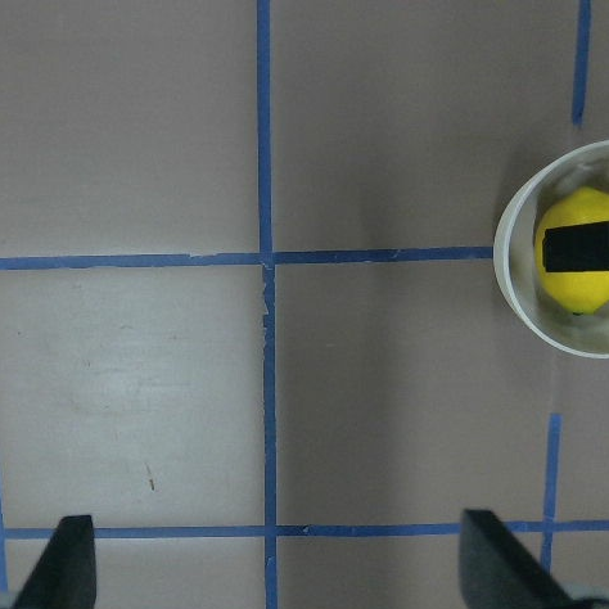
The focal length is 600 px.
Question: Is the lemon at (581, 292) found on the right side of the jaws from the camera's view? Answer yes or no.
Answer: yes

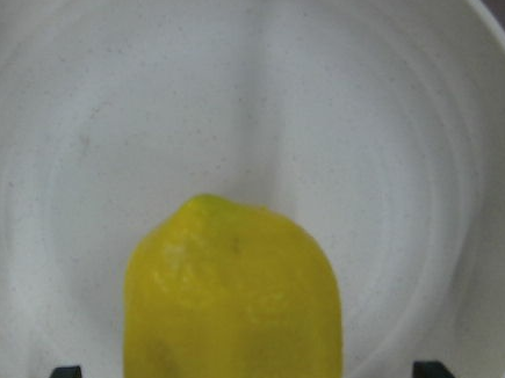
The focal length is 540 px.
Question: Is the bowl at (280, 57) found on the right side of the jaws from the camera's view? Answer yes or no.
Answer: yes

